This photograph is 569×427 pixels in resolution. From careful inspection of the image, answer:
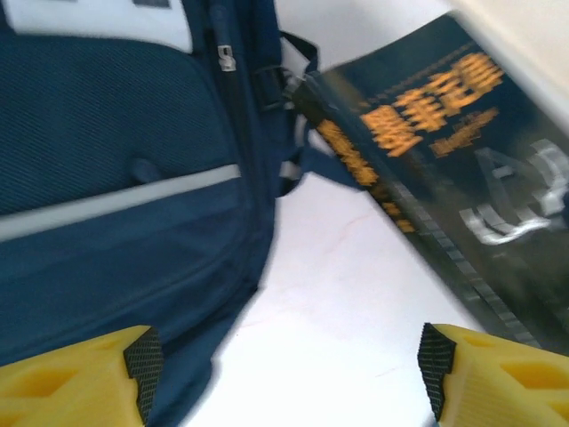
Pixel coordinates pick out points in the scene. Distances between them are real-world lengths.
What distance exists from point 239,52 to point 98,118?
0.12 metres

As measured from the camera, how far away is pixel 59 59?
19.3cm

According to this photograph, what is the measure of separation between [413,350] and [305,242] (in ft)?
0.62

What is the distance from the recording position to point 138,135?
20.8 centimetres

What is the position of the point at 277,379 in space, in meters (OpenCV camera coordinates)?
(-0.006, 0.147, 0.308)

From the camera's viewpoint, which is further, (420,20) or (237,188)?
(420,20)

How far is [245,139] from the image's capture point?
0.26 metres

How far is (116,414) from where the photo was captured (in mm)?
73

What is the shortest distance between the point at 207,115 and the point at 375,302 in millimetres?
258

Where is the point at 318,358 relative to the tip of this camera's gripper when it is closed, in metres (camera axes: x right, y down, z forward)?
(0.030, 0.102, 0.236)

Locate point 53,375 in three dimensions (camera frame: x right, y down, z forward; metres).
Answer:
(-0.048, 0.034, 0.072)

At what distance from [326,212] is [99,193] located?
0.21m

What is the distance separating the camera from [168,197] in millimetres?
208

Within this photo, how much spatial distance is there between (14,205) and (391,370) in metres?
0.36

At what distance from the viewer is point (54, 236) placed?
178 mm

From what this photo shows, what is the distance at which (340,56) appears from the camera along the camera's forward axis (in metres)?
0.37

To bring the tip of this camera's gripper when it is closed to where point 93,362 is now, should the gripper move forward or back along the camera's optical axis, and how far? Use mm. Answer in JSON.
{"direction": "back", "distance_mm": 23}

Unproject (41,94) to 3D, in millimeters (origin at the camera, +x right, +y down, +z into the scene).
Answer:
(-131, -64, 186)

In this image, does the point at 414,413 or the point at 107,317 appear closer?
the point at 107,317

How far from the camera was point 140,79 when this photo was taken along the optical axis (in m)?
0.21

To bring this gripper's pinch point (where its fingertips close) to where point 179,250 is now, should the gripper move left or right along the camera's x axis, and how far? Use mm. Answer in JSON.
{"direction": "left", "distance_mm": 66}

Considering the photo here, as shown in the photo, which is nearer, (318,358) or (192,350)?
(192,350)

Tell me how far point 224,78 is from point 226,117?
0.03 meters

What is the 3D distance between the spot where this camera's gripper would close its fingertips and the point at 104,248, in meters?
0.14

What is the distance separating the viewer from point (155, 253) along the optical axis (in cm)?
20.6
